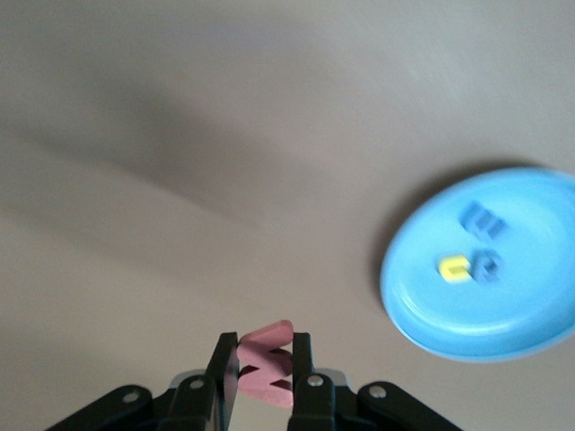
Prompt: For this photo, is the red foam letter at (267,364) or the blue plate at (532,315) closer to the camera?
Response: the red foam letter

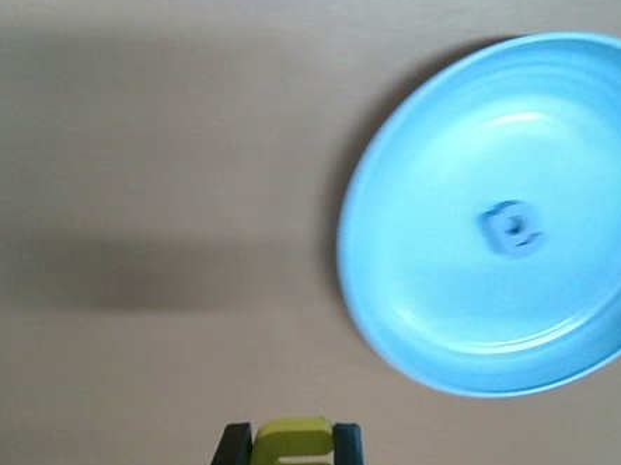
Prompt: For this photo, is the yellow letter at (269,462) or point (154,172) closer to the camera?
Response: the yellow letter at (269,462)

